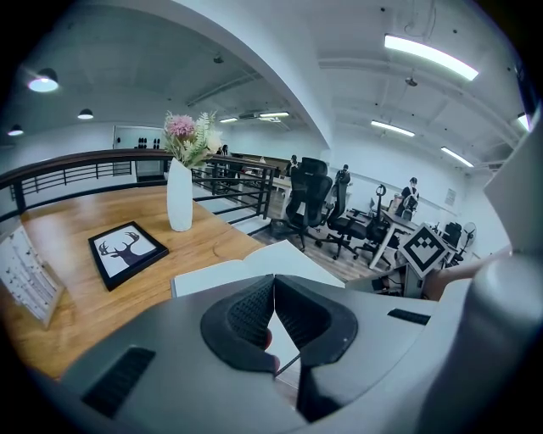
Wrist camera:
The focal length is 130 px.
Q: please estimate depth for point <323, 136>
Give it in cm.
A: 314cm
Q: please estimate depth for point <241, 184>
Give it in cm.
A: 257cm
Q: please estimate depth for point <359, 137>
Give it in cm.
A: 360cm
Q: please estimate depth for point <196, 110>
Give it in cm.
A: 426cm
